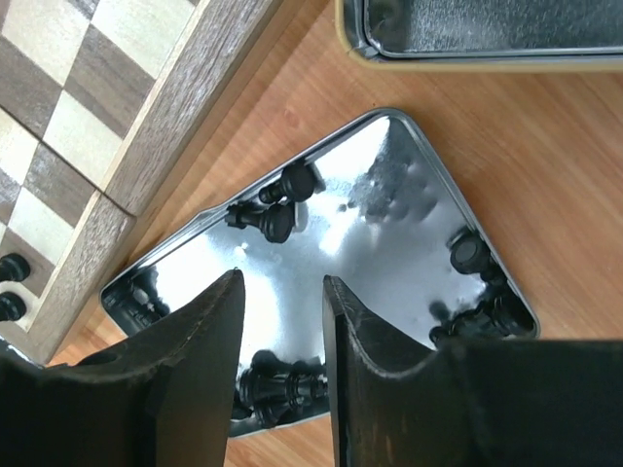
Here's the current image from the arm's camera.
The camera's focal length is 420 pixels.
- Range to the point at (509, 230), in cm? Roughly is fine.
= 17
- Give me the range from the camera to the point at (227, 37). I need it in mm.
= 136
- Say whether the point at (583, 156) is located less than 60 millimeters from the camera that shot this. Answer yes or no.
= No.
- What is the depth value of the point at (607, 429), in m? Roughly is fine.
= 0.03
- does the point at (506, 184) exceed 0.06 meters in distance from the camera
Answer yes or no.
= Yes.
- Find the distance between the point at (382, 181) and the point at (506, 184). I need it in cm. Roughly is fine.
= 5
